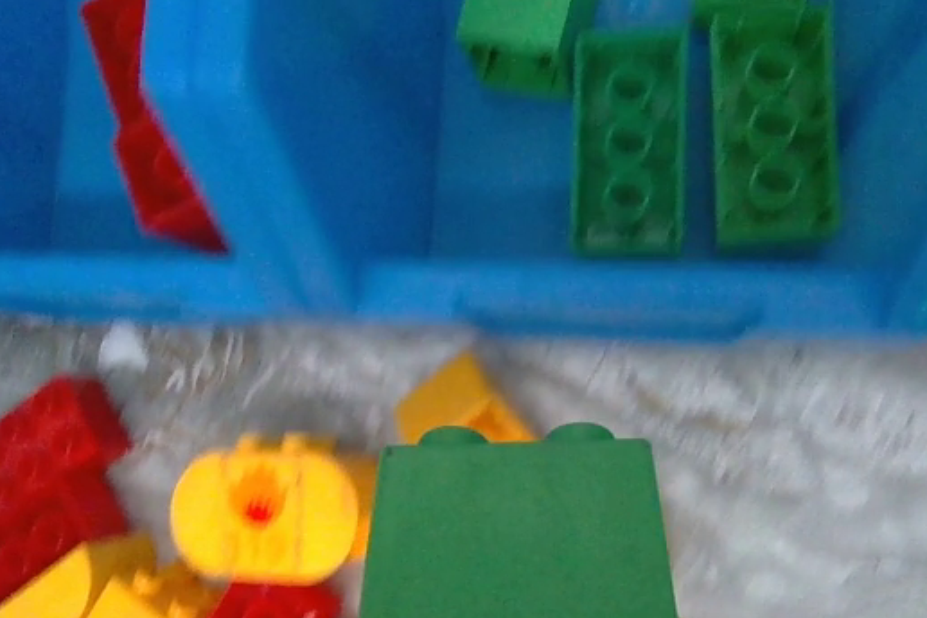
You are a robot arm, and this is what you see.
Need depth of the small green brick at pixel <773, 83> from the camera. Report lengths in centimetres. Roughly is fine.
20 centimetres
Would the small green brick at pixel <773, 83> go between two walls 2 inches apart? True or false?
True
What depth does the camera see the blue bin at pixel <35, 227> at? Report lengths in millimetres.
256 millimetres
